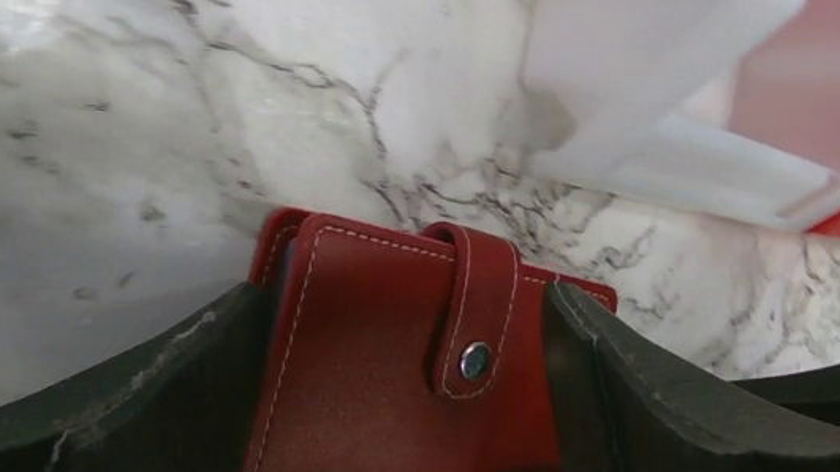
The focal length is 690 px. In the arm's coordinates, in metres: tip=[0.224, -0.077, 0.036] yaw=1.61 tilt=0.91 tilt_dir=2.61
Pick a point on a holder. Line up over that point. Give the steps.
Holder: at (380, 409)
Where the gripper would land: (400, 295)
Gap right in the picture ≈ -0.003 m
Gap up in the picture ≈ -0.027 m
Picture right, in the arm's axes = (cos(yaw), sin(yaw)) = (cos(1.61), sin(1.61)) = (-0.039, 0.999)
Picture up, in the arm's axes = (-sin(yaw), cos(yaw)) = (-0.999, -0.039)
Move = gap right × picture right + gap up × picture up = -0.003 × (-0.039, 0.999) + (-0.027) × (-0.999, -0.039) = (0.027, -0.002) m
New position = tip + move = (0.224, -0.077) + (0.027, -0.002) = (0.251, -0.079) m
Length of the move = √(0.027² + (-0.002)²) = 0.027 m
Lined up before moving (within 0.02 m)? 0.027 ≥ 0.02, so no
